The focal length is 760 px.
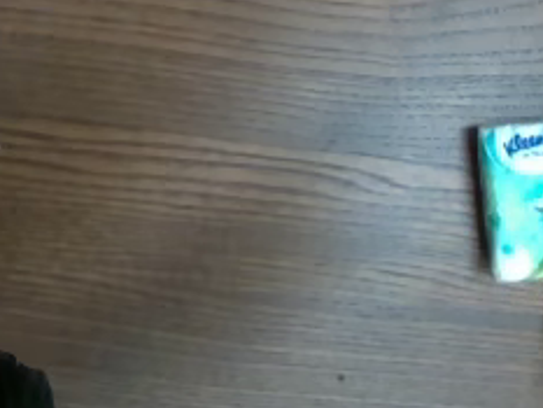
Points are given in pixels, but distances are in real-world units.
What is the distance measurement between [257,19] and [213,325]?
15.1cm

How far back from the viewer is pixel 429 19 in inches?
14.60

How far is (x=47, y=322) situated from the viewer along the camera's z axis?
0.385 m

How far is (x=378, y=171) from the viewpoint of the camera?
37.7 centimetres

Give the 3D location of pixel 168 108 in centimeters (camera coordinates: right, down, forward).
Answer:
(-4.8, -4.7, 37.6)

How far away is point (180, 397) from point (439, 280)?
13.8 centimetres

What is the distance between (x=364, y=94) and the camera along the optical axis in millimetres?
374

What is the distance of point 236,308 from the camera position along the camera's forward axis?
15.07 inches

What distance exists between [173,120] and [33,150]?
0.217 ft

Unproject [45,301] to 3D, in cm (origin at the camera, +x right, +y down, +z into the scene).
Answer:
(-10.4, 4.5, 38.4)

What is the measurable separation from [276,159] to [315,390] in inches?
4.55

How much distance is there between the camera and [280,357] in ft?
1.261

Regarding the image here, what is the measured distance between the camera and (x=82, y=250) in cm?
38.2

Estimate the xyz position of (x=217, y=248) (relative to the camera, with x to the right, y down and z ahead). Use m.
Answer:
(-0.024, 0.021, 0.381)

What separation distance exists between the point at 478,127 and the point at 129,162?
0.568ft

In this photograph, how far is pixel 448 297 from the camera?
381mm

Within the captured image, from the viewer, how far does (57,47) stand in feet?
1.231

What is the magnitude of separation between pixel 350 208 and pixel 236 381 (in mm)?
100
